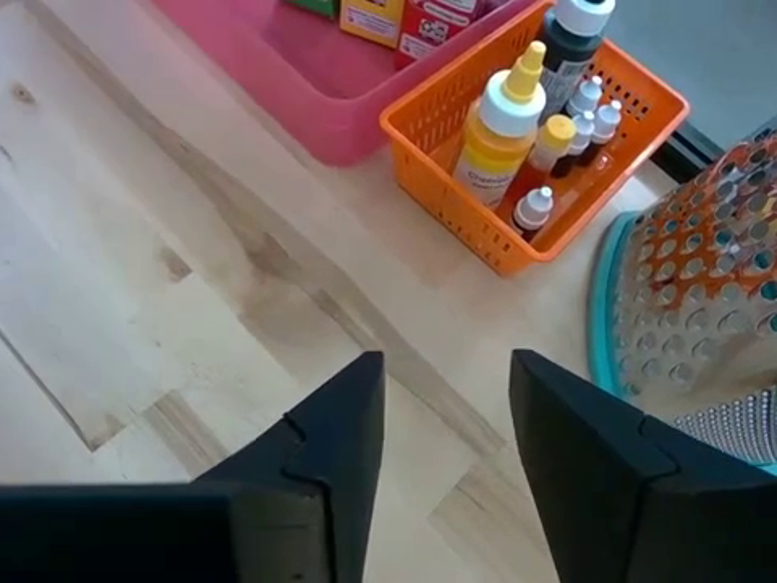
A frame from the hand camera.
> Can you confirm the jaws are lined up with the orange basket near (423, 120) to within 3 cm? Format: JSON
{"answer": false}
> How far in front of the tool tip does the orange basket sit along the tool axis, ignoring sideways offset (cm)? No need to be exact. Format: JSON
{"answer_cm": 21}
